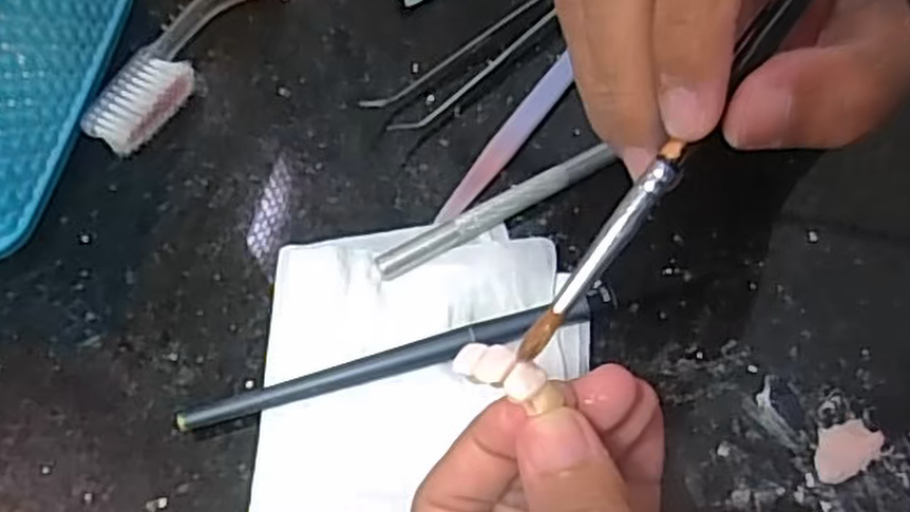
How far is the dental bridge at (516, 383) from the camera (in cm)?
18.7
